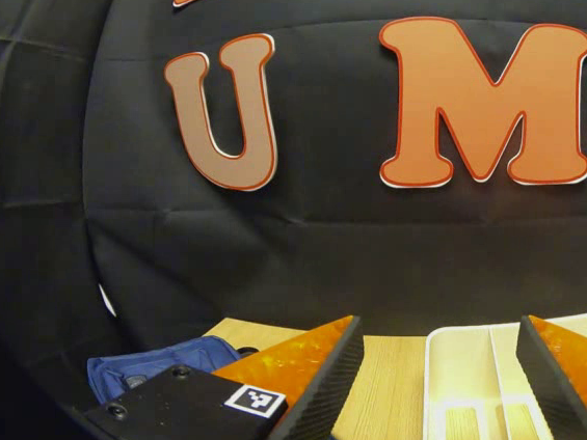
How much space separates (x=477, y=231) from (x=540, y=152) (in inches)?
7.55

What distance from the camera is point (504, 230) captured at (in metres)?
0.478

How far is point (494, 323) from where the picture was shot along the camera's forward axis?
1.873ft

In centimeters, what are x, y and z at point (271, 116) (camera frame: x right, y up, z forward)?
(-4.8, 20.2, 56.8)

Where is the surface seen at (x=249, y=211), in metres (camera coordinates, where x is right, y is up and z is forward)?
(-0.091, 0.018, 0.677)

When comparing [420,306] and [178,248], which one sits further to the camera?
[178,248]

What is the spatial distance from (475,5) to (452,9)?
0.130ft

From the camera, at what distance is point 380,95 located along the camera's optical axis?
473 millimetres

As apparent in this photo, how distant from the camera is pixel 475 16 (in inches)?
14.23

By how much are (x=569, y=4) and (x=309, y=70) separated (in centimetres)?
46.8

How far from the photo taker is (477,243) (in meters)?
0.508

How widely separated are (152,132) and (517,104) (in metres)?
0.764

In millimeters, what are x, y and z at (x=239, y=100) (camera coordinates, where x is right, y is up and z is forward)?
(-109, 226, 546)

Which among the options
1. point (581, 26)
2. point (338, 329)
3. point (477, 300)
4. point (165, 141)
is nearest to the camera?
point (338, 329)

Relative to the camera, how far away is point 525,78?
359 mm

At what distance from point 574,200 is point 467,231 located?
201 millimetres

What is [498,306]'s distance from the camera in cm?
54.9

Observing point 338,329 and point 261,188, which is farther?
point 261,188

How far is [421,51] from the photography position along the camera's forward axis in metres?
0.414

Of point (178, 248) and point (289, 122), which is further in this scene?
point (178, 248)

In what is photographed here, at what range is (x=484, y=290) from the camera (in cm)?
54.4

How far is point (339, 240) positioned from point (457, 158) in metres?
0.276

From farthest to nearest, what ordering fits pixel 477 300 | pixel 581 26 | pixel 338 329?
pixel 477 300 > pixel 581 26 > pixel 338 329
